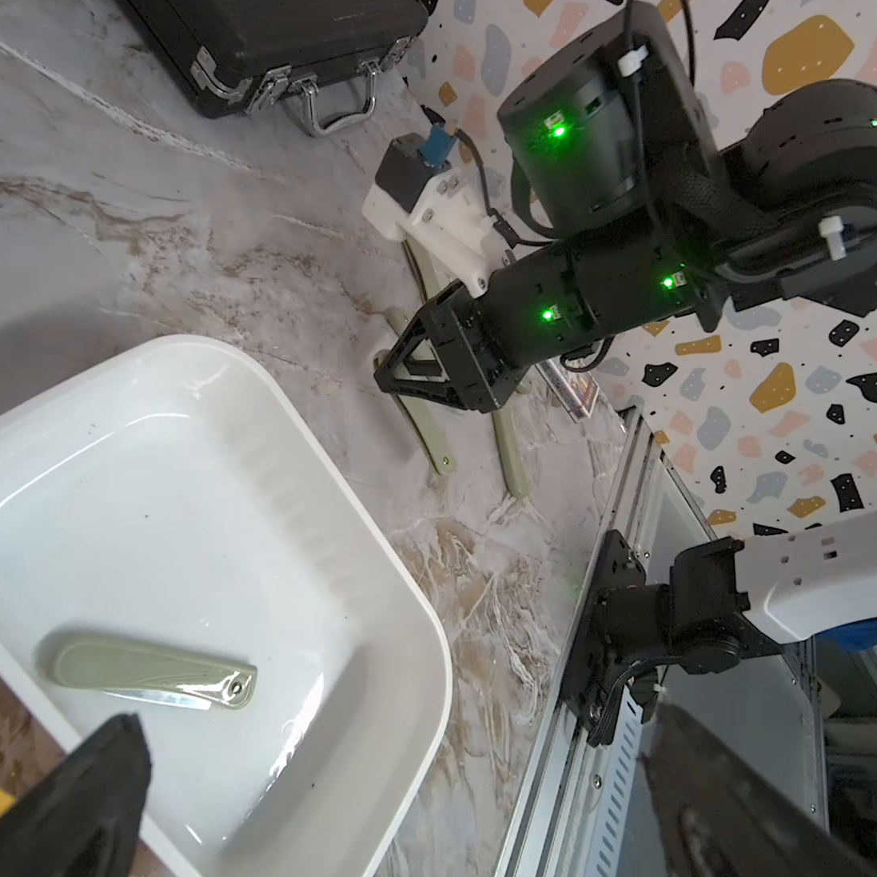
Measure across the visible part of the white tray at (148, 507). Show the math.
True size ≈ 24.5 cm
Opposite edges: (30, 401), (393, 833)
Apparent size = sqrt((393 - 30)^2 + (833 - 401)^2) = 564 px
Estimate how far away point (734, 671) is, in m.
0.696
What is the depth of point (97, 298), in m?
0.305
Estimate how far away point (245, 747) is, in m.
0.283
